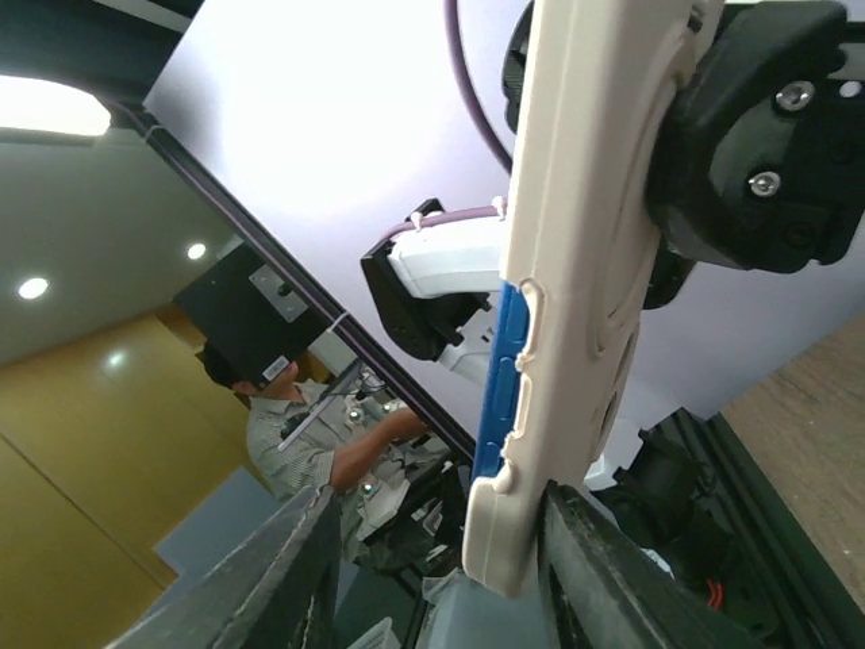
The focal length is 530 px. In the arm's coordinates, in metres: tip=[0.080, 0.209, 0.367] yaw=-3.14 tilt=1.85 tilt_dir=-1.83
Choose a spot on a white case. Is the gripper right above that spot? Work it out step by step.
White case: pixel (611, 61)
Where the gripper would land: (484, 563)
Gap right in the image ≈ 0.061 m
Gap up in the image ≈ -0.029 m (as if seen from straight overhead; perspective puts the point's pixel above the landing spot)
Image right, in the arm's axes = (cos(yaw), sin(yaw)) = (cos(-3.14), sin(-3.14)) = (-1.000, -0.002)
Image up, in the arm's axes = (-sin(yaw), cos(yaw)) = (0.002, -1.000)
Move = gap right × image right + gap up × image up = 0.061 × (-1.000, -0.002) + (-0.029) × (0.002, -1.000) = (-0.061, 0.029) m
New position = tip + move = (0.080, 0.209) + (-0.061, 0.029) = (0.019, 0.238) m
Length of the move = √((-0.061)² + 0.029²) = 0.068 m
Lined up (within 0.02 m)? 0.068 ≥ 0.02, so no
